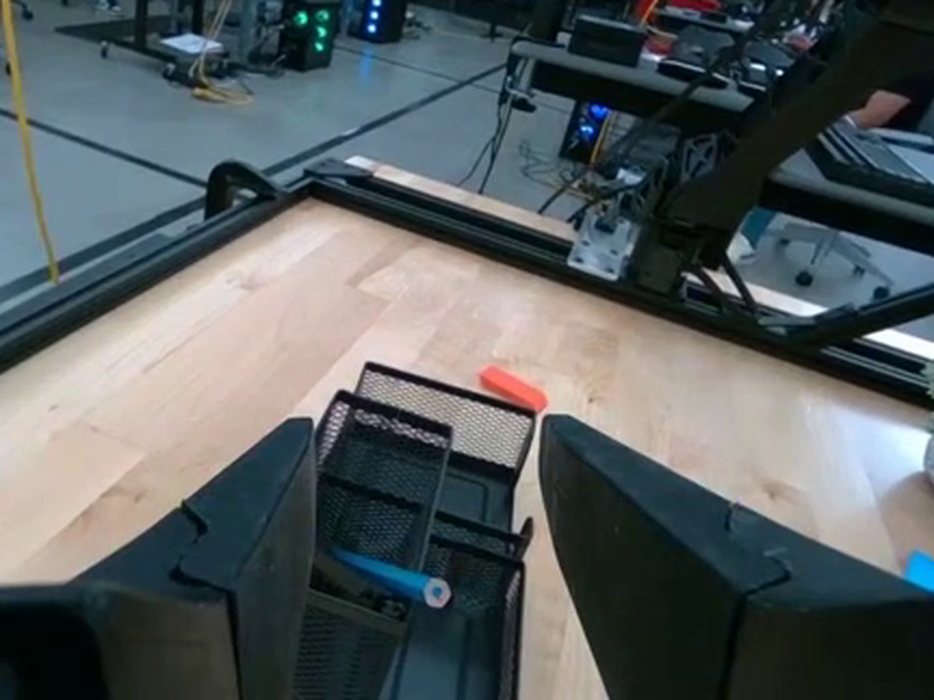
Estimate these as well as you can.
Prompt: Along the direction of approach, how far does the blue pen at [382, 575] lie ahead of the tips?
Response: 8.0 centimeters

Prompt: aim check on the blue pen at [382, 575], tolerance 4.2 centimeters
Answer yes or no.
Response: No

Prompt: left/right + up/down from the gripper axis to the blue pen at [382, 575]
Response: 0.5 centimeters left and 9.4 centimeters down

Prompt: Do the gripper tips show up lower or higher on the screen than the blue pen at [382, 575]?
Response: Higher

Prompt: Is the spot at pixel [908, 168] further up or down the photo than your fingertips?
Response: Up

